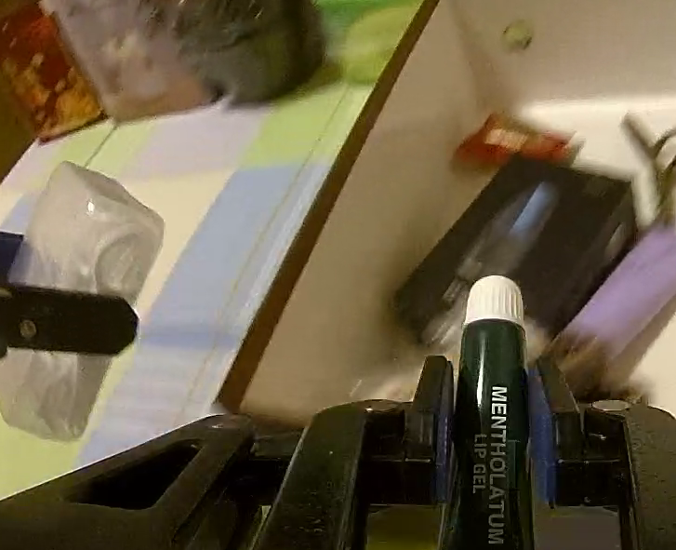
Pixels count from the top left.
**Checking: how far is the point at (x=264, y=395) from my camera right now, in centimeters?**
27.2 centimeters

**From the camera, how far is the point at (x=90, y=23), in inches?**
25.2 inches

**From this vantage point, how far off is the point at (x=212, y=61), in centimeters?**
61.2 centimeters

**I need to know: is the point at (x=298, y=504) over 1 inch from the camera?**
yep

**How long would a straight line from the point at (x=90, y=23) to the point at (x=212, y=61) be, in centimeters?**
15.1 centimeters

